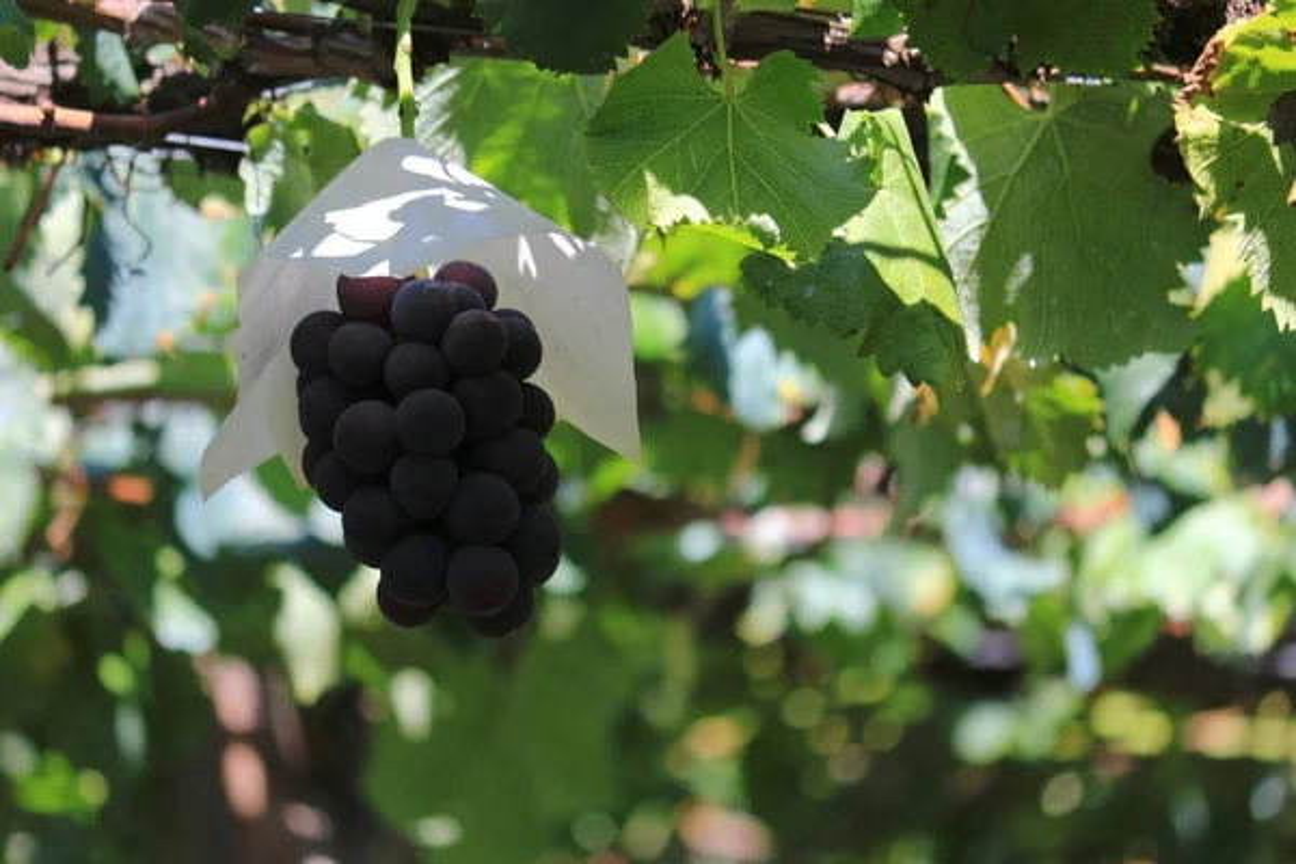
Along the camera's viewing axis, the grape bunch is 39.0 inches out.
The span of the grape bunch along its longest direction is 5.3 inches.
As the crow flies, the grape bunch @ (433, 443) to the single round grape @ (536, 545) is 2.2 inches.
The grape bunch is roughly 3.6 inches across.
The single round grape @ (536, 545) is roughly 1.1 inches across.
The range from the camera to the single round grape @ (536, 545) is 39.9 inches.
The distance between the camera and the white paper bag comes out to 40.1 inches.
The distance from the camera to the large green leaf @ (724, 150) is 43.4 inches.
